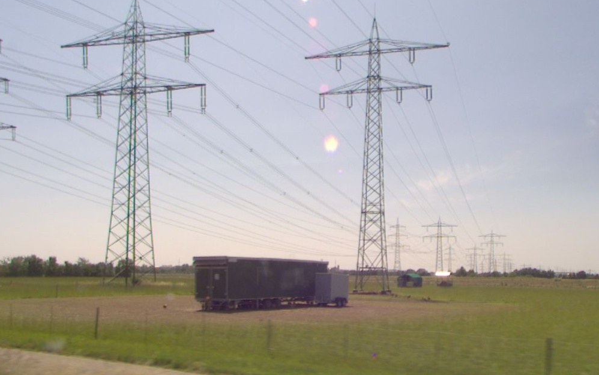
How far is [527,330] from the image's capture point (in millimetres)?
24200

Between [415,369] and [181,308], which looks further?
[181,308]

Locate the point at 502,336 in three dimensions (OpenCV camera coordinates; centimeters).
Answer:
(763, 534, 2124)

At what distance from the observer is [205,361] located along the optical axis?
1545 cm

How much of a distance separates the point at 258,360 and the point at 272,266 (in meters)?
26.6

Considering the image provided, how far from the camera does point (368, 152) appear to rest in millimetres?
73101

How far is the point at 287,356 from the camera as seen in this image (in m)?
16.3

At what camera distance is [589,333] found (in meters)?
19.9

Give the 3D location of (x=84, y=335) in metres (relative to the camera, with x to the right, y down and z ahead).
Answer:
(-7.71, 5.11, 21.57)

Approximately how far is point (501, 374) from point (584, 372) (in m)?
1.84

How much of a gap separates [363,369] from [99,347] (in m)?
8.29

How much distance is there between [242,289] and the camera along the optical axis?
129ft

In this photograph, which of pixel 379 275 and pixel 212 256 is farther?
pixel 379 275

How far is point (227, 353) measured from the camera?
677 inches

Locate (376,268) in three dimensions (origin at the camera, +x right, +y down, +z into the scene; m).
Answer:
(9.09, 9.14, 69.11)

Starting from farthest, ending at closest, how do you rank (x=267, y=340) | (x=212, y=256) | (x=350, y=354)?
(x=212, y=256) → (x=267, y=340) → (x=350, y=354)

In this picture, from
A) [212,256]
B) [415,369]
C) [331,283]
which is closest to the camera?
[415,369]

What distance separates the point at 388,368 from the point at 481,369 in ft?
7.63

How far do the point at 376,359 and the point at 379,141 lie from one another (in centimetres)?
5699

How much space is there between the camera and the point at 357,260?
228ft

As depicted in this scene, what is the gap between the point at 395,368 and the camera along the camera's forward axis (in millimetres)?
14481

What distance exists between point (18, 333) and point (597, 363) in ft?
64.4

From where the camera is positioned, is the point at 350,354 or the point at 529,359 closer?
the point at 529,359
